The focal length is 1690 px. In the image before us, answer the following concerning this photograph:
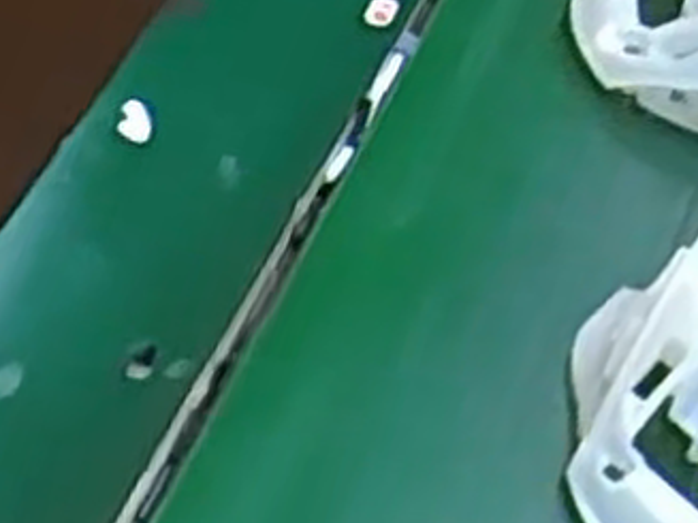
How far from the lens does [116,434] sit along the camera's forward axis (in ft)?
1.000

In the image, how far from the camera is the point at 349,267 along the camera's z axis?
1.139 feet

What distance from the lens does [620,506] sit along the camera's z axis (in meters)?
0.300

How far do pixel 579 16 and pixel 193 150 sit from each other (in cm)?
9.3

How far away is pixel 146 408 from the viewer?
30.7 cm

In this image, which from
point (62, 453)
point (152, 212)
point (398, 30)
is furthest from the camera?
point (398, 30)

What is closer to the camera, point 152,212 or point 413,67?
point 152,212

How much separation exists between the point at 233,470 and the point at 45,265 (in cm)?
5.4

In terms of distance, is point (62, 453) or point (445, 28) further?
point (445, 28)

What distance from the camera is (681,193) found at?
352mm

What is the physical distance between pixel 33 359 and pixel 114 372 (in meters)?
0.015

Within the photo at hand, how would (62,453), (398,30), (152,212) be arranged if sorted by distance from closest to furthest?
1. (62,453)
2. (152,212)
3. (398,30)

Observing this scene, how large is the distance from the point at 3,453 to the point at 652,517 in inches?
4.51

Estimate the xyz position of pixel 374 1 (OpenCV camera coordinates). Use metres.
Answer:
(0.006, -0.057, 0.370)

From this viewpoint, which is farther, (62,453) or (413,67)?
(413,67)

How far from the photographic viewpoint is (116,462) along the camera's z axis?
0.988 feet

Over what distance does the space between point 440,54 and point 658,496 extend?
12.3cm

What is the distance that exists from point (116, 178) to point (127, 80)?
0.024 meters

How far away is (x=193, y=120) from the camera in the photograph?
0.351m

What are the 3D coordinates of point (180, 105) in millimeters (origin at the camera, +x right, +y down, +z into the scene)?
(-35, -33, 352)

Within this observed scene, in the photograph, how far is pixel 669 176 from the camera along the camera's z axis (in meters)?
0.355

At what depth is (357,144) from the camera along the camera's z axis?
360 millimetres

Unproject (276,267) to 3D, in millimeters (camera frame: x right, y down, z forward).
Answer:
(-14, 1, 334)
